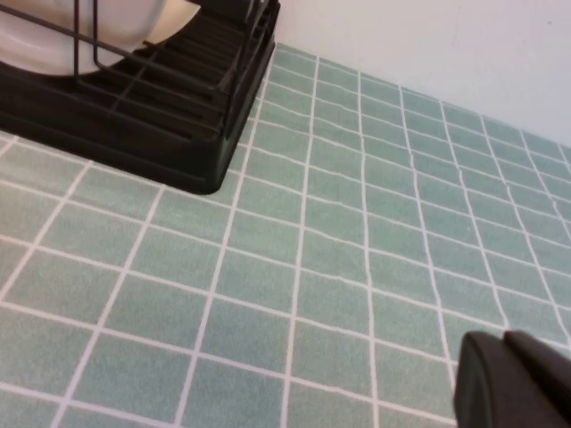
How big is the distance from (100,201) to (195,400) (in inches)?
5.67

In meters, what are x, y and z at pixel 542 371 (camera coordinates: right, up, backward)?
(0.046, -0.026, -0.094)

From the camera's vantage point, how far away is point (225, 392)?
0.274m

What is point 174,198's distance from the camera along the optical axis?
36.4 cm

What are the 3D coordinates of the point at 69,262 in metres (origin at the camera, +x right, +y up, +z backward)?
(-0.116, -0.023, -0.300)

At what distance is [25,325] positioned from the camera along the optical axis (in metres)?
0.266

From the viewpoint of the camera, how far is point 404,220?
0.430 metres

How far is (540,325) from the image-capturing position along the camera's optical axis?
38.8 cm

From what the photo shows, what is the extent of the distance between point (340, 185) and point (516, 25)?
281 mm

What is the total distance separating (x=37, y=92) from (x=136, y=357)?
190 mm

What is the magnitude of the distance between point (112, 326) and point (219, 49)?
299 mm

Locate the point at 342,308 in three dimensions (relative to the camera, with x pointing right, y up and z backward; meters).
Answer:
(0.040, -0.056, -0.340)

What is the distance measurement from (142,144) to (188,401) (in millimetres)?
175

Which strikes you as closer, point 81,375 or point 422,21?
point 81,375

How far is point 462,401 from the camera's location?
111 mm

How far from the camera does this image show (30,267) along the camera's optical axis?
290 mm

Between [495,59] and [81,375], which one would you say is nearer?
[81,375]

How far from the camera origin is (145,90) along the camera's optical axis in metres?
0.391

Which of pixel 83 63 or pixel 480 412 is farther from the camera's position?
pixel 83 63

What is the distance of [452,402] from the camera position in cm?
31.5

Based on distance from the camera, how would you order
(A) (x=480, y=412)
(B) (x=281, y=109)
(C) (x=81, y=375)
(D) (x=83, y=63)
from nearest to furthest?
(A) (x=480, y=412) → (C) (x=81, y=375) → (D) (x=83, y=63) → (B) (x=281, y=109)

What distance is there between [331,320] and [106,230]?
5.77 inches

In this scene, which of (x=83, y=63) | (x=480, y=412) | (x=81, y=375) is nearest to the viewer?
(x=480, y=412)
